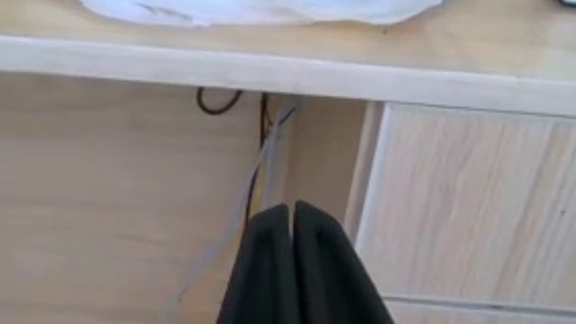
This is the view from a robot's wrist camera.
* **pixel (x=66, y=11) z distance from camera (inches):** 14.9
* **pixel (x=23, y=281) z distance from camera (inches):** 38.7
* **pixel (x=454, y=25) z distance from camera (inches):** 15.5
* **pixel (x=441, y=271) z distance from camera (inches):** 16.5
* **pixel (x=52, y=119) z distance from camera (inches):** 33.3
* **pixel (x=165, y=99) z distance from camera (inches):** 33.0
* **pixel (x=185, y=228) depth (from camera) (inches):** 36.8
